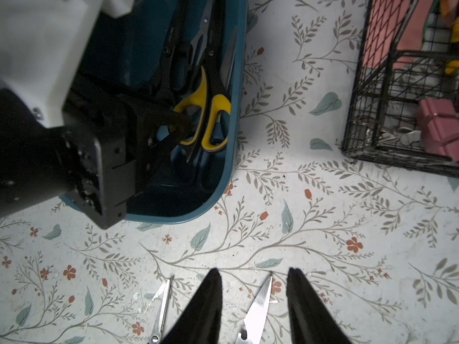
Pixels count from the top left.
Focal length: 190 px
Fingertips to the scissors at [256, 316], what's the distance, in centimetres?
14.2 centimetres
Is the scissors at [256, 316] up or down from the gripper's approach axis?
down
